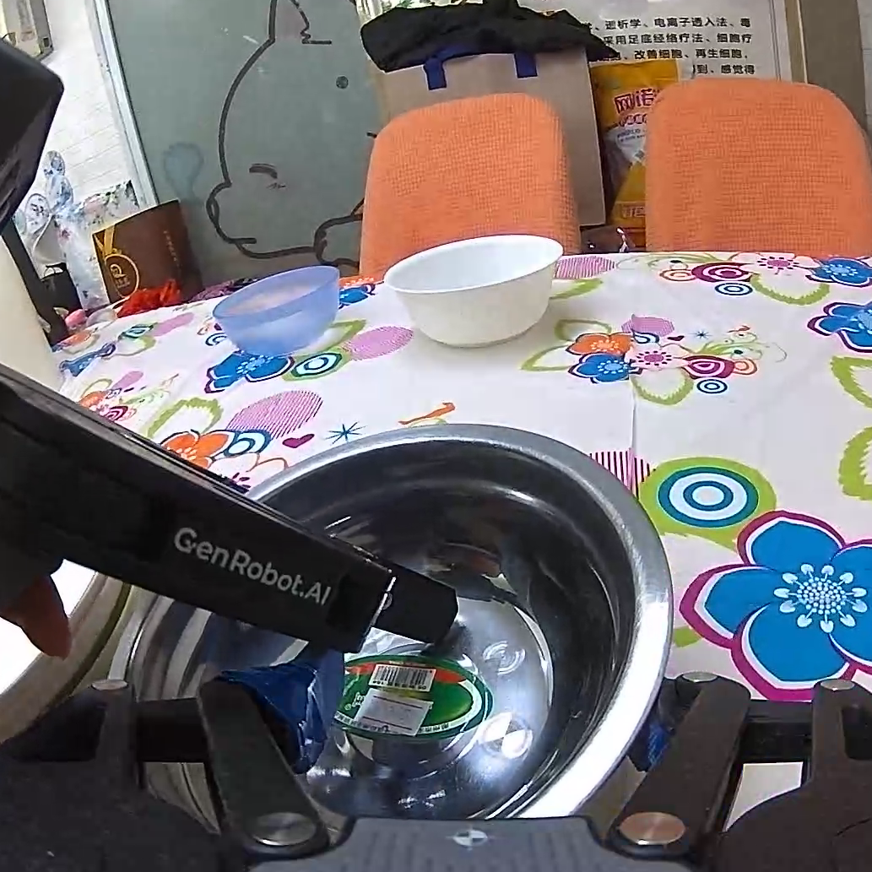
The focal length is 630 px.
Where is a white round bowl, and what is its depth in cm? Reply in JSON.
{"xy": [474, 292], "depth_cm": 34.9}
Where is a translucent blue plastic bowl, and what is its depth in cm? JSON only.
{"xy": [278, 315], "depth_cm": 41.3}
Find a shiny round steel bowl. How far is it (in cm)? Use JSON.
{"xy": [549, 555], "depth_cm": 16.1}
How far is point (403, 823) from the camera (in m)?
0.058
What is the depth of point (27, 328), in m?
0.473
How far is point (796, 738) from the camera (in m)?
0.082
